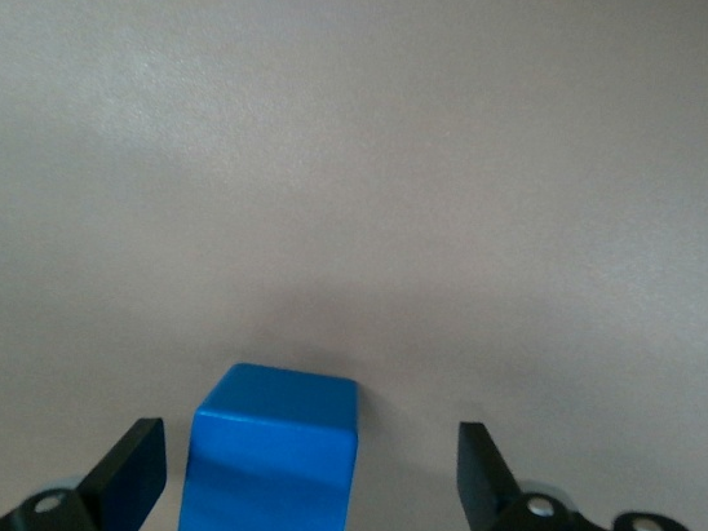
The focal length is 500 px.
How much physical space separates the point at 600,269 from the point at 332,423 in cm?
11.4

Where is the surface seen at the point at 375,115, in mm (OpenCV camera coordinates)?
(8, -54, 179)

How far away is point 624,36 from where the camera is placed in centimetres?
17.7

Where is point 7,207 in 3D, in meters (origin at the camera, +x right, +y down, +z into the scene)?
(-0.128, -0.021, 0.181)

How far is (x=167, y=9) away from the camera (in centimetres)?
17.5

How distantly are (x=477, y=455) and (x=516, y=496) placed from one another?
0.56 inches

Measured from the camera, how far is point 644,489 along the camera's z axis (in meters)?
0.194

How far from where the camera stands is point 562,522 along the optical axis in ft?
0.334

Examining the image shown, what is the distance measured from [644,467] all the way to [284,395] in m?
0.142

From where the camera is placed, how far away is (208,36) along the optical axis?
0.176 metres

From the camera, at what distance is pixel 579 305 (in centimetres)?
18.7

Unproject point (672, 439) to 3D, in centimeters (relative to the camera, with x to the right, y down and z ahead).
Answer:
(12.2, 6.7, 19.2)

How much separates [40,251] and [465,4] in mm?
179

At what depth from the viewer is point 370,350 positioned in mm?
187

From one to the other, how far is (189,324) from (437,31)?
14.0cm

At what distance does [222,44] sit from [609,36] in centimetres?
13.9

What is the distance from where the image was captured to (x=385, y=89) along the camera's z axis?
0.178 m

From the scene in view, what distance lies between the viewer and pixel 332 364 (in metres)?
0.188
